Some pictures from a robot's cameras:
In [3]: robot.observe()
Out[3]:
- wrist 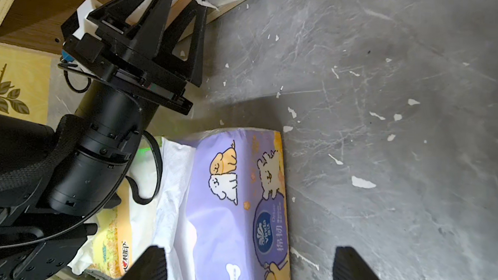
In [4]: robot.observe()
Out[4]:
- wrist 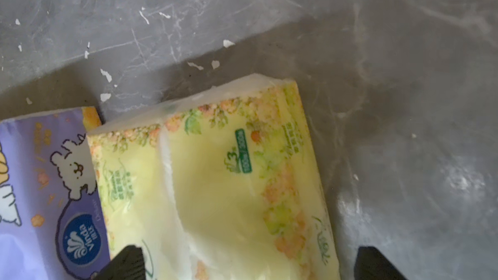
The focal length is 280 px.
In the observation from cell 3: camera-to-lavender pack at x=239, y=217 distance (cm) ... 19
